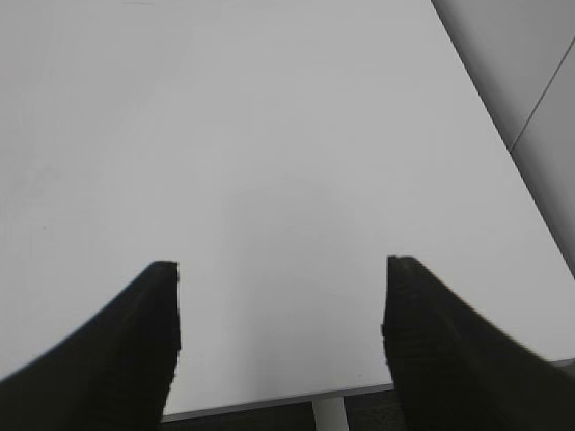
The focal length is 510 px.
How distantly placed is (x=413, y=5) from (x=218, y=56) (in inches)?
9.19

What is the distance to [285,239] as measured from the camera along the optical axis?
397mm

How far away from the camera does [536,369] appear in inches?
2.97

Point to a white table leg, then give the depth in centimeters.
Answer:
(331,430), 106.0 centimeters

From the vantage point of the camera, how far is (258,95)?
483mm

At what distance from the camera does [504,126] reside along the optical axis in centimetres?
49.0

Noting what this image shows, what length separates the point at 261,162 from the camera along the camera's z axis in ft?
1.438

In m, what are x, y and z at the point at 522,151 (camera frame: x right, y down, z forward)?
(0.216, -0.059, 0.467)

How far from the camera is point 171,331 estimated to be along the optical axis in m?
0.112

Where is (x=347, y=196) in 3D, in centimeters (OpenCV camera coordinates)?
(5.0, -1.6, 42.1)

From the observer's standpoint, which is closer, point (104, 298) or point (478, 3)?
point (104, 298)

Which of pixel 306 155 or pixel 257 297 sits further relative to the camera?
pixel 306 155

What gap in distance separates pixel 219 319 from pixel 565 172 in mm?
297

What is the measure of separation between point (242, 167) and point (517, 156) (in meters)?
0.258

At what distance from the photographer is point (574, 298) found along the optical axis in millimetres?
379

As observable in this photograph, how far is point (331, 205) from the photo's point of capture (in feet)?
1.364

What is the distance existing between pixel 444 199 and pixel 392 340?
1.079ft

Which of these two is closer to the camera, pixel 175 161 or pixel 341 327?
pixel 341 327
